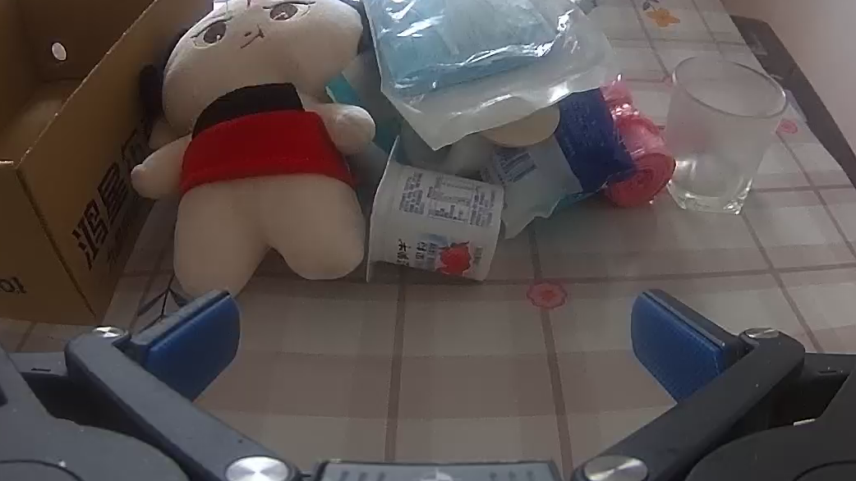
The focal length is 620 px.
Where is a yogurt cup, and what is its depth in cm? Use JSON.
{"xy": [434, 222], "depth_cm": 28.6}
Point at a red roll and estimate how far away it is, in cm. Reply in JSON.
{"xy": [640, 157], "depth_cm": 34.1}
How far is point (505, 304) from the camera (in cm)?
29.6
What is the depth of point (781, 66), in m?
0.52
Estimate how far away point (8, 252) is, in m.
0.25
